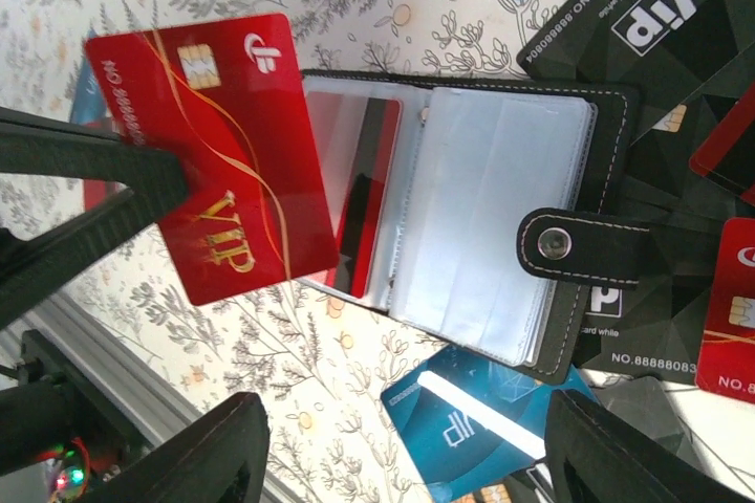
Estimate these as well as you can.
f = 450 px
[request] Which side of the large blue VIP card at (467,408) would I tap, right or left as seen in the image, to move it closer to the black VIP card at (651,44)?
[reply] left
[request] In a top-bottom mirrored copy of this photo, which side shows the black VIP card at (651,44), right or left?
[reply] right
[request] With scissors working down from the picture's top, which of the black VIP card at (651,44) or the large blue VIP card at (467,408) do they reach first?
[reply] the black VIP card
